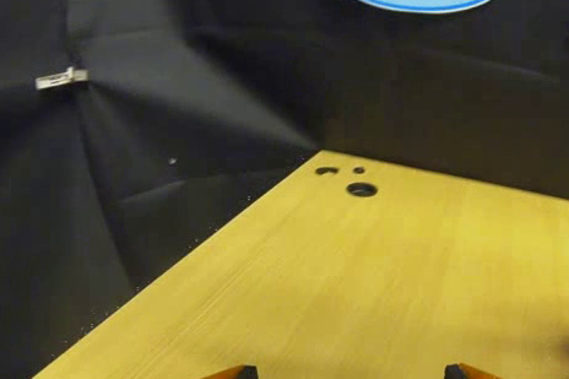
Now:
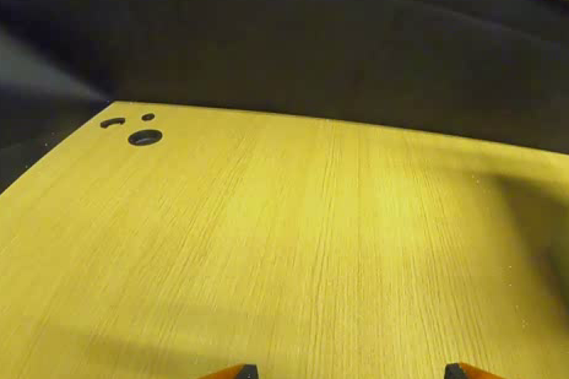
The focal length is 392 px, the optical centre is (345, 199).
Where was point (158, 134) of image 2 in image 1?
[373, 188]
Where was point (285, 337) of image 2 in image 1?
[504, 373]
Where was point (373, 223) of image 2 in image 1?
[566, 286]
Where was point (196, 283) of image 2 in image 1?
[431, 323]
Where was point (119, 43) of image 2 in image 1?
[341, 99]
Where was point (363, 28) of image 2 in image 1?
[565, 112]
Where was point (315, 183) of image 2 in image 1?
[518, 247]
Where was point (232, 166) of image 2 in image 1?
[447, 224]
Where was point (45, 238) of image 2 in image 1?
[281, 268]
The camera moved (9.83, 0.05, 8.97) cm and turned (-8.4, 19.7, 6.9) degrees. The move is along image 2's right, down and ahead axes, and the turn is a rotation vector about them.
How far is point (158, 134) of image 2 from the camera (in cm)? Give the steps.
Match in image 1: (373, 188)
Lens distortion: too large to triangulate
Depth by eye ≈ 54.5 cm
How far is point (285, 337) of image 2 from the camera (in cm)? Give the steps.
Match in image 1: (504, 373)
Lens distortion: too large to triangulate
Depth by eye ≈ 29.4 cm
